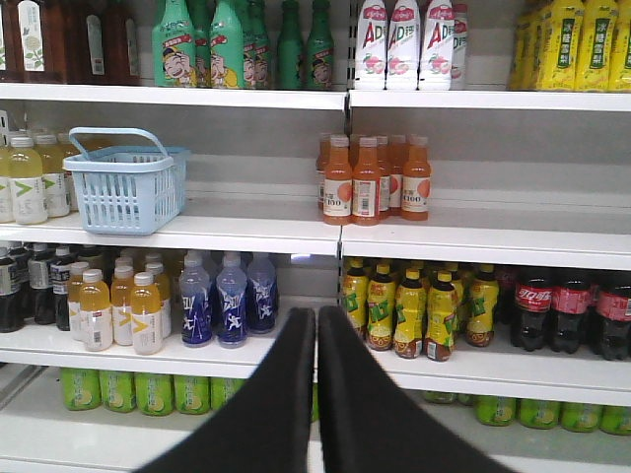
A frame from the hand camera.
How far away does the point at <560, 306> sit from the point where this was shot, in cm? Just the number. 111.2
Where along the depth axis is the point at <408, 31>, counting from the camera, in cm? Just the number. 95.6
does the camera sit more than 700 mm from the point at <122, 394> yes
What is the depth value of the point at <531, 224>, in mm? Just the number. 1137
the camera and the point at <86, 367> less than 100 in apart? yes
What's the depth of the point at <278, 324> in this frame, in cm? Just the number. 126.0
